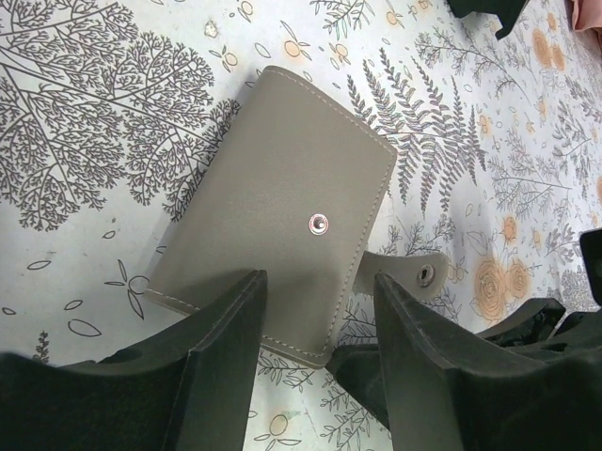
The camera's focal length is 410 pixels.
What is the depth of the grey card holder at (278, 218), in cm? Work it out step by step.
Real span ≈ 10.4 cm
Edge pixels: (205, 177), (430, 296)
Span in the image = √((430 − 205)² + (296 − 177)²) = 255 px
Depth = focal length × real span ÷ span in the image = 410 × 10.4 ÷ 255 = 16.7 cm
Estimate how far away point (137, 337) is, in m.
0.135
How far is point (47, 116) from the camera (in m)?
0.126
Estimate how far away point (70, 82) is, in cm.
13.1
